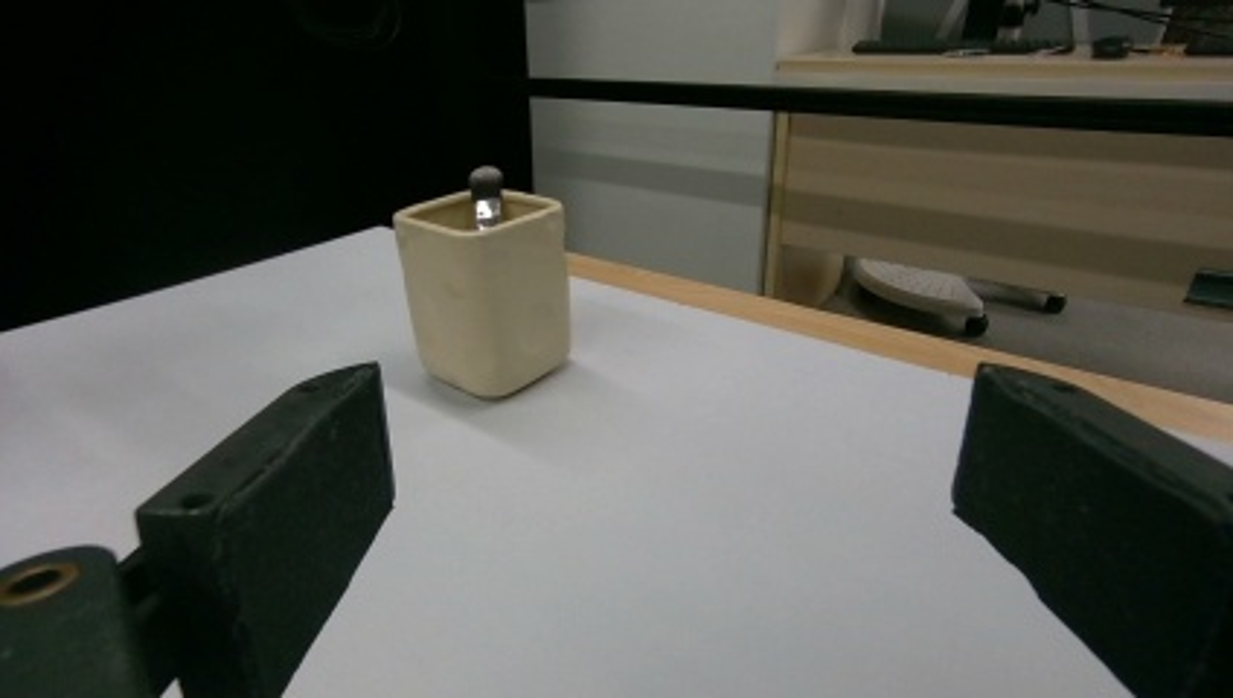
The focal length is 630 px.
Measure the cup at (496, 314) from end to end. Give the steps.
Physical size: about 13.8 cm
Edge pixels: (469, 175), (512, 395)
Apparent size = sqrt((512 - 469)^2 + (395 - 175)^2) = 224 px
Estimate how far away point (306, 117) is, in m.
1.18
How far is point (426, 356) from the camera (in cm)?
39.6
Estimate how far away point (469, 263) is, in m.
0.33
